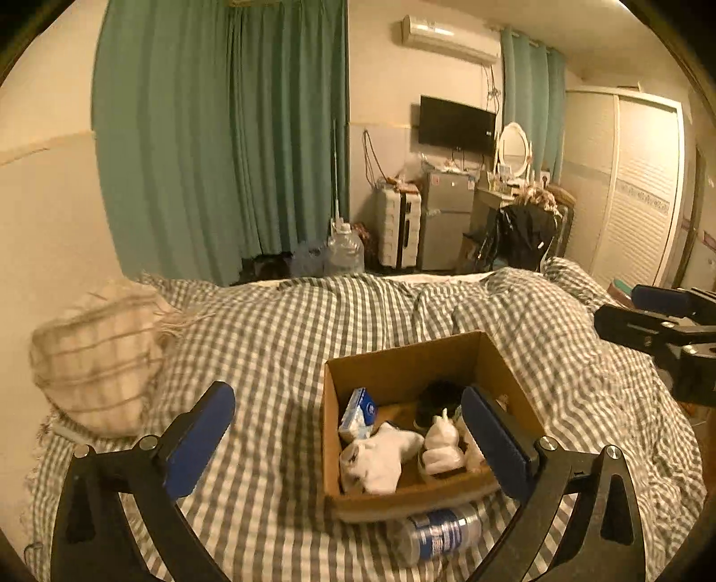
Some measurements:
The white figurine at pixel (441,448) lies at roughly 10 inches from the camera.
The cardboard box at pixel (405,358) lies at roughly 13 inches from the camera.
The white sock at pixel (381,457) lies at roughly 10 inches from the camera.
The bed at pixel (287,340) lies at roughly 16 inches from the camera.
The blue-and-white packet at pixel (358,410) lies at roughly 13 inches from the camera.
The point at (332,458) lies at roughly 10 inches from the camera.
